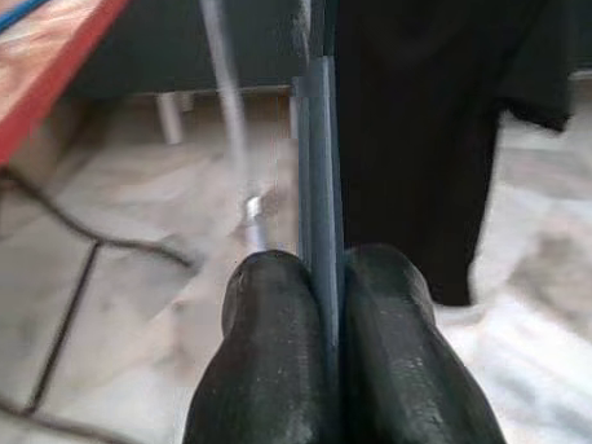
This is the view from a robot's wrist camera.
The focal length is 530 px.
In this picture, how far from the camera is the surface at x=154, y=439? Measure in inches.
35.4 inches

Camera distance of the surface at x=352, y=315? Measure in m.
0.075 metres

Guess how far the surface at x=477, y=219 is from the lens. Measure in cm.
87.2 centimetres

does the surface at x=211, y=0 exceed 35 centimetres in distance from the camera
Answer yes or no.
yes

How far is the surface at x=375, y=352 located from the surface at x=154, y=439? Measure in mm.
944 millimetres

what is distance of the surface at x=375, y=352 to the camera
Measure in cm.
6.7 centimetres

